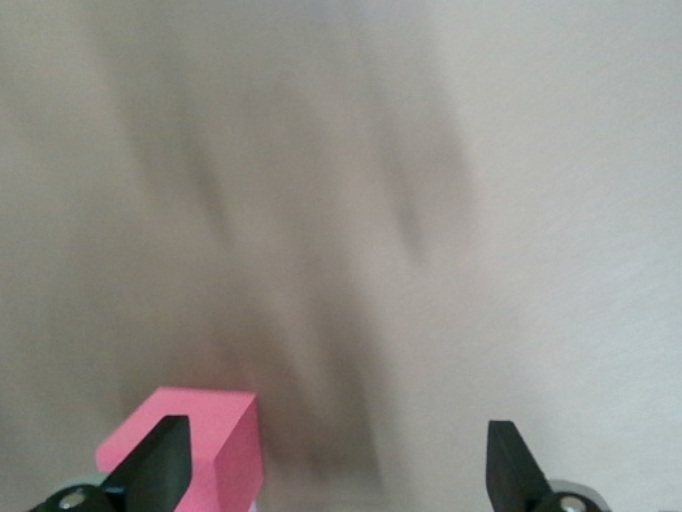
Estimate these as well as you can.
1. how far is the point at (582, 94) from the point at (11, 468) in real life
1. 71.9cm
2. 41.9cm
2. 41.9cm
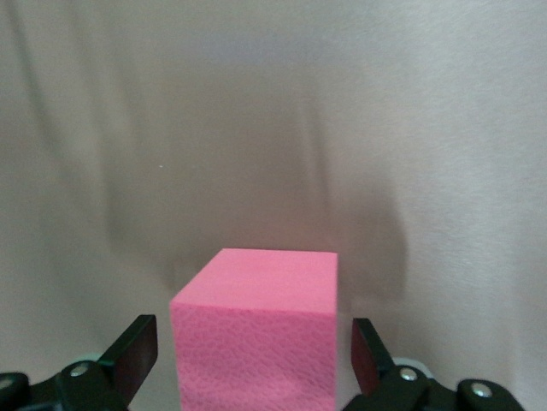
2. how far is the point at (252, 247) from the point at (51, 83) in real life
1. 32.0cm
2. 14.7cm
2. 14.7cm
